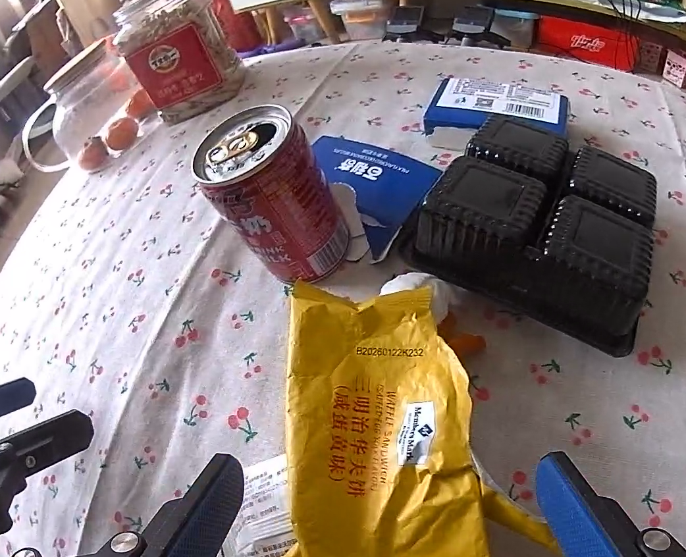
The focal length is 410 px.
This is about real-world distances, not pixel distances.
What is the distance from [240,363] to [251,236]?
66mm

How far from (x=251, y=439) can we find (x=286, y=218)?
4.00 inches

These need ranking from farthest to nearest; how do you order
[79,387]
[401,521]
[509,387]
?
[79,387] → [509,387] → [401,521]

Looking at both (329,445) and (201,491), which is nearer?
(201,491)

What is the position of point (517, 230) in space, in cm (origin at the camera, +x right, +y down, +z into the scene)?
(6.8, -2.1, 14.9)

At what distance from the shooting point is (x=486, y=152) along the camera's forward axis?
185 millimetres

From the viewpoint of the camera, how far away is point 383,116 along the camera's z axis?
0.294 m

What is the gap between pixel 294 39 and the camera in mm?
1244

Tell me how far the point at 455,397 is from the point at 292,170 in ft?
0.354

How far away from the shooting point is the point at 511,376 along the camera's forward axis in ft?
0.530

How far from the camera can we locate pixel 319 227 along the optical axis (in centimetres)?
19.0

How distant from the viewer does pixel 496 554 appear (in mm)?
120

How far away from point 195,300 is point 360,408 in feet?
0.453

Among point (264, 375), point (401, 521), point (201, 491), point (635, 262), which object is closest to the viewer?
point (201, 491)

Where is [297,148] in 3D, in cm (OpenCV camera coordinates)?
(-2.0, -5.4, 16.1)

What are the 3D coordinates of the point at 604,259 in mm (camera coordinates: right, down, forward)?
(100, -11, 134)

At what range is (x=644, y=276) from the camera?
0.414 feet

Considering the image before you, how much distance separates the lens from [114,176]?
36.4cm

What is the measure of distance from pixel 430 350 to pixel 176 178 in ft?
0.882

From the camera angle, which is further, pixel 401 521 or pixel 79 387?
pixel 79 387

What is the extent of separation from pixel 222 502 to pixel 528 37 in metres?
1.218

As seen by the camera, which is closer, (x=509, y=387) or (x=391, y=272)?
(x=509, y=387)

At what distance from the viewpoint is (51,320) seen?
27.0 centimetres
